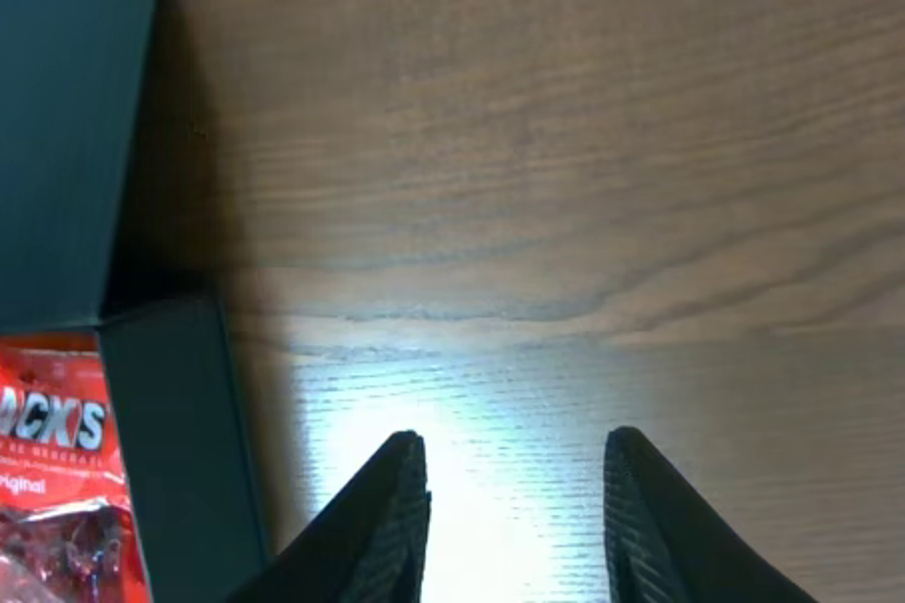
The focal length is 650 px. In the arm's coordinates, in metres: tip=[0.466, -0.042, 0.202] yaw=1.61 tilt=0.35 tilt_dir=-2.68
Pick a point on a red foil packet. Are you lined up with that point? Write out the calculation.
Red foil packet: pixel (44, 500)
Going straight down, the gripper lands at: (576, 268)
Error right in the picture ≈ -0.236 m
Error up in the picture ≈ -0.106 m
Picture right, in the arm's axes = (cos(yaw), sin(yaw)) = (cos(1.61), sin(1.61)) = (-0.039, 0.999)
Picture up, in the arm's axes = (-sin(yaw), cos(yaw)) = (-0.999, -0.039)
Move = error right × picture right + error up × picture up = -0.236 × (-0.039, 0.999) + (-0.106) × (-0.999, -0.039) = (0.115, -0.232) m
New position = tip + move = (0.466, -0.042) + (0.115, -0.232) = (0.581, -0.274) m
Distance to move = √(0.115² + (-0.232)²) = 0.259 m
Lined up (within 0.02 m)? 0.259 ≥ 0.02, so no
